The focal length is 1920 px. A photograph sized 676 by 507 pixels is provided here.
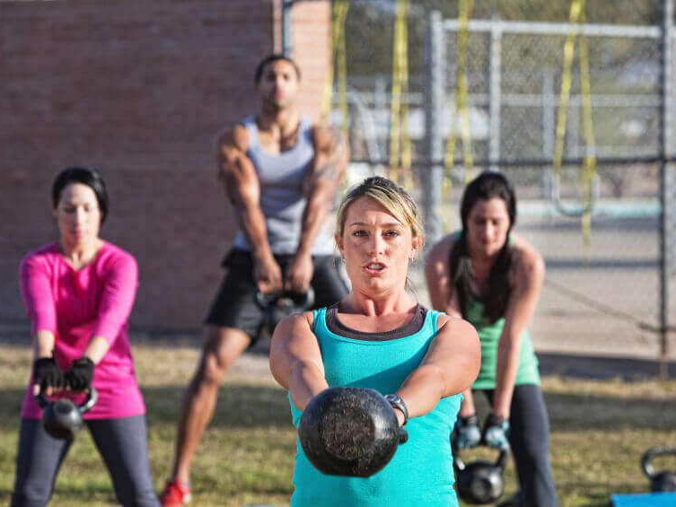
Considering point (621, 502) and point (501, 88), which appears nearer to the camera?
point (621, 502)

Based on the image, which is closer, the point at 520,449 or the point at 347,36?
the point at 520,449

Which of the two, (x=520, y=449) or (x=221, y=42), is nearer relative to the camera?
(x=520, y=449)

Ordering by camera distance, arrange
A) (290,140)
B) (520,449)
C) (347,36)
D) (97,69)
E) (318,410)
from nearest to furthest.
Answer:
(318,410) → (520,449) → (290,140) → (97,69) → (347,36)

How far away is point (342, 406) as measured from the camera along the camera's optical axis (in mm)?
3925

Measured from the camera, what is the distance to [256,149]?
10697 mm

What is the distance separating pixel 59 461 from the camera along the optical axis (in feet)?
24.6

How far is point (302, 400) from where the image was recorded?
4.48 metres

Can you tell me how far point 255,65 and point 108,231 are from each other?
2.82 m

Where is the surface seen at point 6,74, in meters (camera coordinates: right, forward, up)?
(-3.57, 20.67, 1.94)

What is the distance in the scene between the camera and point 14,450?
457 inches

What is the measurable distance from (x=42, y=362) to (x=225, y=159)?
3807mm

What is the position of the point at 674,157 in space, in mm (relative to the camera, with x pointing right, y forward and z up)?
(2627, 14944, 750)

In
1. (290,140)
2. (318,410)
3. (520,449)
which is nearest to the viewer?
(318,410)

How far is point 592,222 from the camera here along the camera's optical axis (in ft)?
147

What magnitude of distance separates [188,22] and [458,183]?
65.8 feet

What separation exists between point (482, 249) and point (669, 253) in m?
8.04

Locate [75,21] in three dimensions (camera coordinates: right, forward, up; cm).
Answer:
(-274, 2000, 242)

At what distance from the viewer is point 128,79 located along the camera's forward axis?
1950cm

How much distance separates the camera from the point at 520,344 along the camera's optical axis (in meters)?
8.16

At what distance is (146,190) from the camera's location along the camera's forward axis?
64.2ft

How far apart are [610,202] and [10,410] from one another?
31.4 m

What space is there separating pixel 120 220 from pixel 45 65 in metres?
1.96
